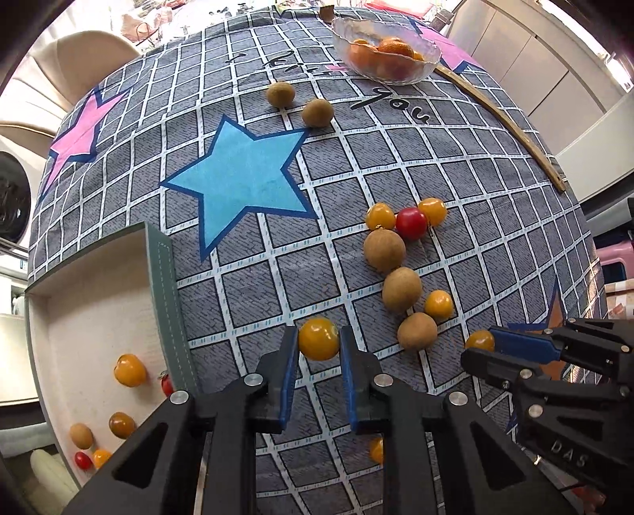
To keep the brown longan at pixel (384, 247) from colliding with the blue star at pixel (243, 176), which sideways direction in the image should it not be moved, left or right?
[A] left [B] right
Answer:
[A]
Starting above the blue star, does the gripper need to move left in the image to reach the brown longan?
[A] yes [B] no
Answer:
[B]
